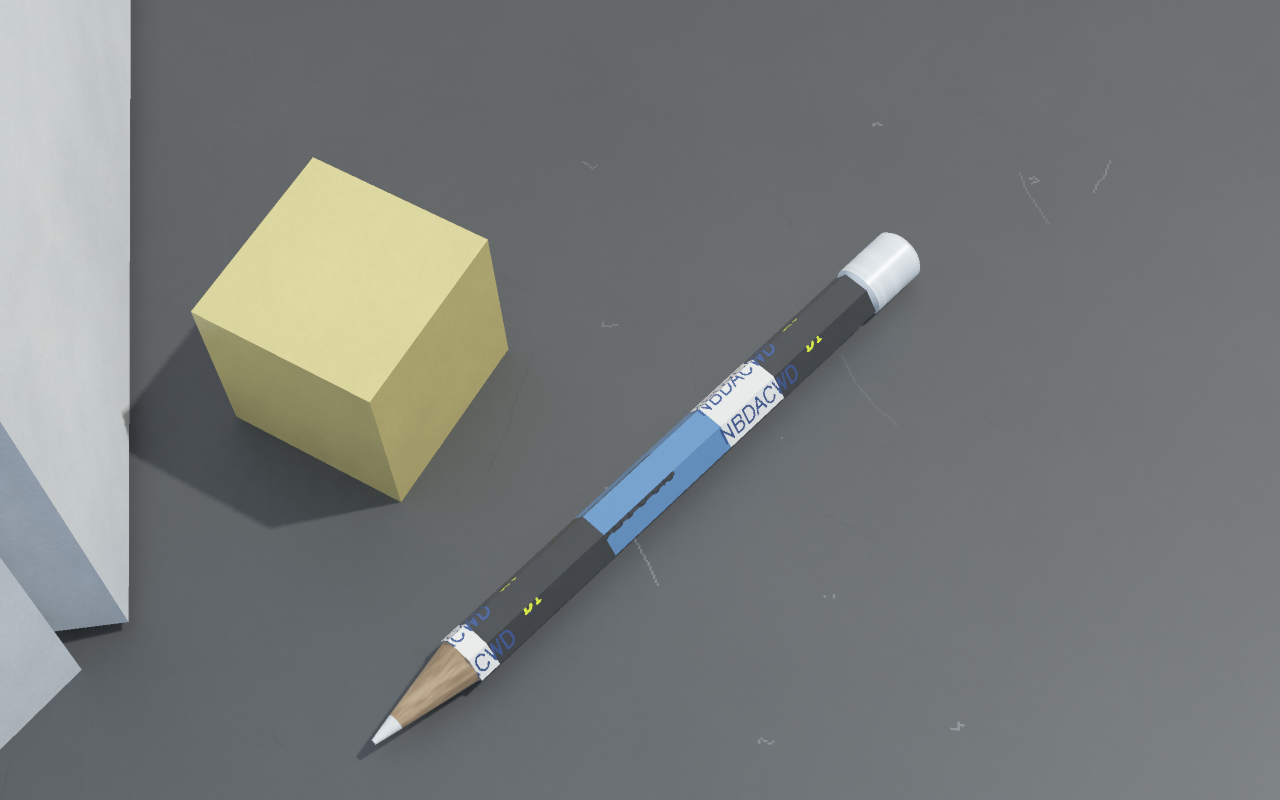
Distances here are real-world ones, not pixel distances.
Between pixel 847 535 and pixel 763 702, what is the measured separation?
3.6 centimetres

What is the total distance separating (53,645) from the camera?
1.187 feet

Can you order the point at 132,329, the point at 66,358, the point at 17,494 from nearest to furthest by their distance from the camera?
1. the point at 17,494
2. the point at 66,358
3. the point at 132,329

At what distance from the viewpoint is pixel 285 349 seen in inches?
14.23

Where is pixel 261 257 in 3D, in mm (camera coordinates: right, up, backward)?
(-68, 25, -371)

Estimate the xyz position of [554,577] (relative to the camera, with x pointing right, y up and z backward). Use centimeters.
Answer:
(-1.5, -3.2, -36.9)

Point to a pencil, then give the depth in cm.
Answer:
[657,478], 37.7 cm

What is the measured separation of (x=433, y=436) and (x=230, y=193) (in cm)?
7.6

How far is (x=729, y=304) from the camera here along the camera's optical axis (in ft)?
1.335

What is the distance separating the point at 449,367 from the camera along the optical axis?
38.1 cm

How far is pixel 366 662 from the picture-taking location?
14.68 inches

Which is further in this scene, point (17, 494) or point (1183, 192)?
point (1183, 192)

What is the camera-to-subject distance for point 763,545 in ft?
1.250

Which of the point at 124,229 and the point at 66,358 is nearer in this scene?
the point at 66,358

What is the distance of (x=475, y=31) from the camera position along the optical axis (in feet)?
1.455

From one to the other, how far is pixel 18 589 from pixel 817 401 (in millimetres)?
149

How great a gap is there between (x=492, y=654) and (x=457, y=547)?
0.089 feet

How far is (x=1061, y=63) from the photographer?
0.433 meters
